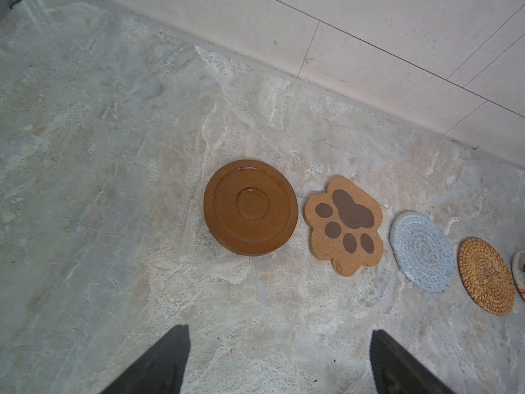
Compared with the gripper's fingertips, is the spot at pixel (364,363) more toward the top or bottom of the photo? bottom
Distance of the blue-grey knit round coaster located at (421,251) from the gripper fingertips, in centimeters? 29.2 cm
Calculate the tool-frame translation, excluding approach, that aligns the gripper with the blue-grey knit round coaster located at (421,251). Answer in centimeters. 19.6 cm right / 10.6 cm down
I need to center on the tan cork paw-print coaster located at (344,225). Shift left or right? right
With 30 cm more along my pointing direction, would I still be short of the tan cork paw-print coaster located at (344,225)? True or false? false
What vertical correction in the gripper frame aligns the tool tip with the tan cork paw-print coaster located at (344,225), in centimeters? 6.3 cm down
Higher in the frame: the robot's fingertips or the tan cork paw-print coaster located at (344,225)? the tan cork paw-print coaster located at (344,225)
